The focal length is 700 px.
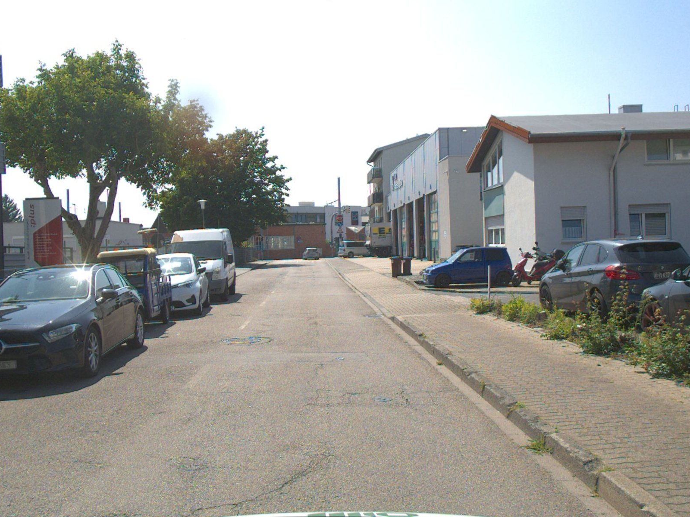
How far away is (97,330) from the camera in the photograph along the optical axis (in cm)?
926

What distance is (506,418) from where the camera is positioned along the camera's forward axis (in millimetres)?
6475

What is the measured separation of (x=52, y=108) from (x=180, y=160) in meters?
5.68

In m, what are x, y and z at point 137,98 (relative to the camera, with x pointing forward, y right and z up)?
(29.40, -8.86, 6.52)

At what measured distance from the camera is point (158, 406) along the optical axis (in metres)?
6.90

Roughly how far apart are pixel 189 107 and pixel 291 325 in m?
17.2

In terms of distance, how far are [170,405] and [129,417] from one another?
489mm

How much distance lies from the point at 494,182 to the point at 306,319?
21.4 metres

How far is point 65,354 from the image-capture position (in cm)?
834

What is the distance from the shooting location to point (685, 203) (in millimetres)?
27769

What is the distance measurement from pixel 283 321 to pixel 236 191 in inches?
2028

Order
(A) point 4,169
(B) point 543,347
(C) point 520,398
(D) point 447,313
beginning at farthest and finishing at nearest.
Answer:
(A) point 4,169
(D) point 447,313
(B) point 543,347
(C) point 520,398

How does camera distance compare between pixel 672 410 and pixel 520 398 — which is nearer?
pixel 672 410

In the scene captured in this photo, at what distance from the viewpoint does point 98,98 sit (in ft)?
88.9

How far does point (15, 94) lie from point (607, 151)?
82.2ft

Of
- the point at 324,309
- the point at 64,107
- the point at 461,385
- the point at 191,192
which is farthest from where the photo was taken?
the point at 191,192

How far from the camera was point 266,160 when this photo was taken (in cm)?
6864

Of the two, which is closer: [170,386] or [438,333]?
[170,386]

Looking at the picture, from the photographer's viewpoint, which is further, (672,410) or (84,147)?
(84,147)

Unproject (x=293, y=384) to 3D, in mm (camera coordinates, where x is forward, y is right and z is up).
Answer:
(8017, -594, -1381)

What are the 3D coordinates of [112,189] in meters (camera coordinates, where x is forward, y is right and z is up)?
(28.87, -9.73, 2.77)

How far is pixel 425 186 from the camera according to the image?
53.0 m

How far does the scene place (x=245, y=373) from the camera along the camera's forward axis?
29.1ft
